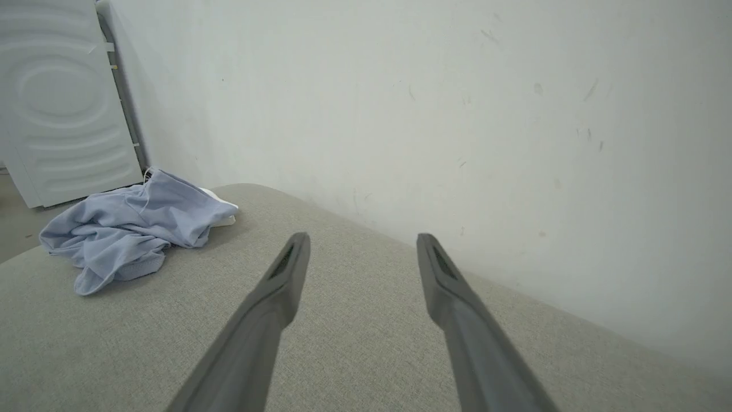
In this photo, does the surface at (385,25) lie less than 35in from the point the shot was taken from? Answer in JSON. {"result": true}
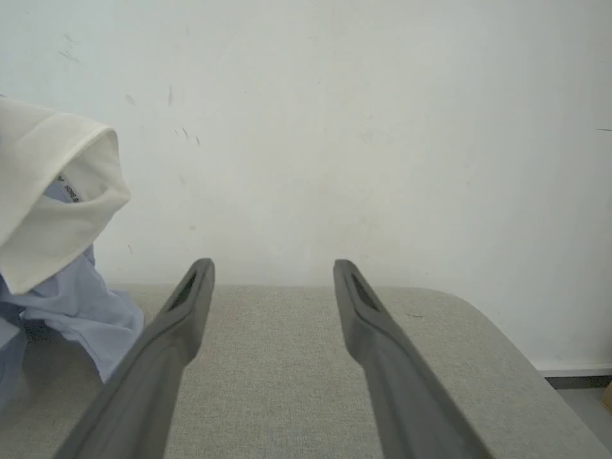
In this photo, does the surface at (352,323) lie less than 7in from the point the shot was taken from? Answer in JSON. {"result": true}
